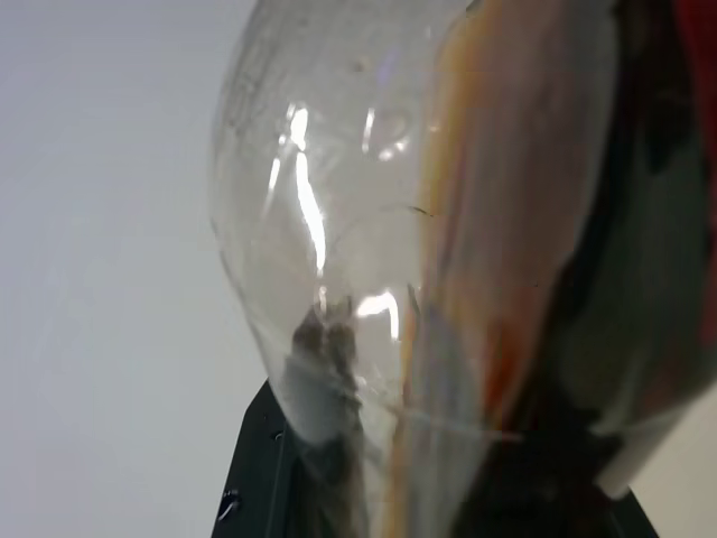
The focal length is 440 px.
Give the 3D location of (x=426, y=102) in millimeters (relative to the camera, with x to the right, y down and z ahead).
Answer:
(26, -66, 169)

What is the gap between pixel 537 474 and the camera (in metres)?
0.07

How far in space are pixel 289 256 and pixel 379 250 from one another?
39 millimetres

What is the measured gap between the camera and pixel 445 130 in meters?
0.16

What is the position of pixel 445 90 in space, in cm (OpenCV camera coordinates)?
(3.3, -6.9, 16.5)

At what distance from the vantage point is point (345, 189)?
18.1cm

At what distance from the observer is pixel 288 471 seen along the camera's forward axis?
67 millimetres

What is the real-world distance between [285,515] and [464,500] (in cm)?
3.2

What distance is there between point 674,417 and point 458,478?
0.14 m

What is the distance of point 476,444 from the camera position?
7.8 centimetres

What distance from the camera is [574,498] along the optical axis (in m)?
0.07

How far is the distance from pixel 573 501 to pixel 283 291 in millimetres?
131

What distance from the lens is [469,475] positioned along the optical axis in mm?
78

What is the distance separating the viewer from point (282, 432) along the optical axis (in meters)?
0.07

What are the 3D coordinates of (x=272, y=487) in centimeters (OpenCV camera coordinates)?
(-1.3, 3.2, 6.6)

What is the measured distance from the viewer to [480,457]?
0.251ft
